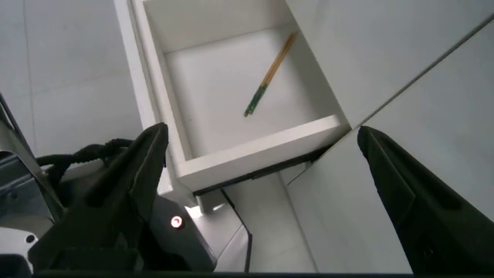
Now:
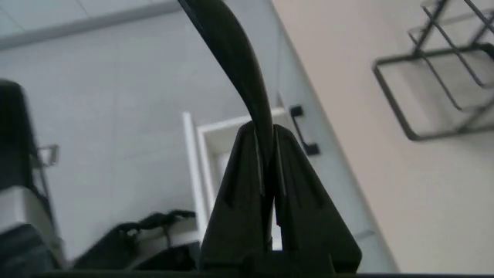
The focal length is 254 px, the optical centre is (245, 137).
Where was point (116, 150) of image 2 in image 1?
[33, 79]
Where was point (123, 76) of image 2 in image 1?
out of view
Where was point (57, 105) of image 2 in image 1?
out of view
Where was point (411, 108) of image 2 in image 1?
out of view
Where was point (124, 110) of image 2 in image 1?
[39, 28]
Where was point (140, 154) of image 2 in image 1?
[67, 84]
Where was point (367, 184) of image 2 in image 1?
out of view
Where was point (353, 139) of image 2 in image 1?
out of view
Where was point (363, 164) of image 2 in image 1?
out of view
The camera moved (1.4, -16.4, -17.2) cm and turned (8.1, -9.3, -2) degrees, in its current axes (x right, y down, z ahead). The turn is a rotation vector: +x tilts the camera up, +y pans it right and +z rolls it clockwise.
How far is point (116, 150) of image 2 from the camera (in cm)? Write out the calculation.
In image 1: (33, 79)
Lens distortion: small
Corrected for the turn = (33, 79) rotated by (-8.1, 9.3, 2) degrees = (100, 114)
Disparity in y = 114 - 150 = -36 px
Pixels from centre = 114 - 137 = -23 px
Depth = (focal length · move down - pixels from centre · move ahead) / disparity = (254 · (-16.4) - (-23) · (-17.2)) / (-36) = (-4165.6 - 395.6) / (-36) = -4561.2 / (-36) = 126.7 cm
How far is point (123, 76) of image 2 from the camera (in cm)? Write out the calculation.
In image 1: out of view, so can't triangulate
Depth by eye ≈ 149.9 cm
